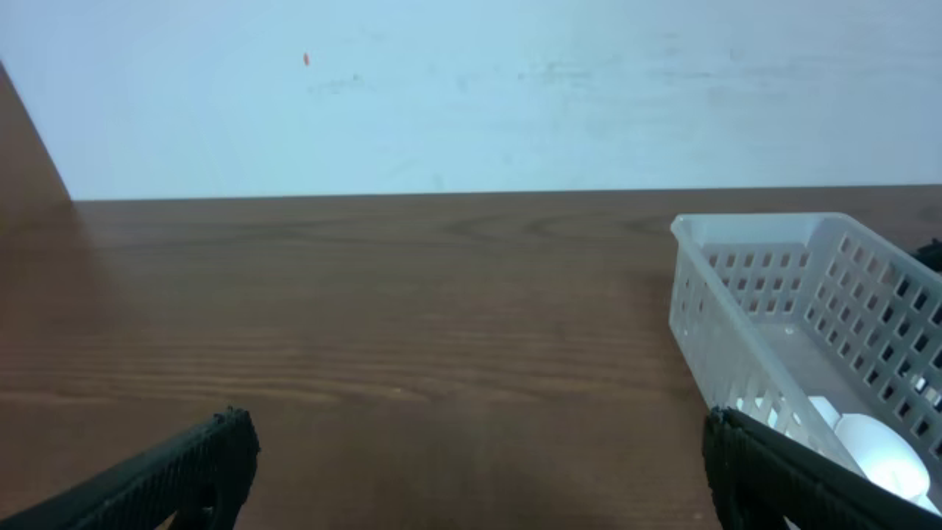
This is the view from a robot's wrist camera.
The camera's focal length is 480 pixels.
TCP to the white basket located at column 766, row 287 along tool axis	9.7 in.
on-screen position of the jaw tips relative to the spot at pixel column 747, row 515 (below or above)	Above.
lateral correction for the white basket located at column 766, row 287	Right: 8.7 in.
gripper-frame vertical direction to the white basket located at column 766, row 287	Down.
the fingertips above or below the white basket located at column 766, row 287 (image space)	Below.
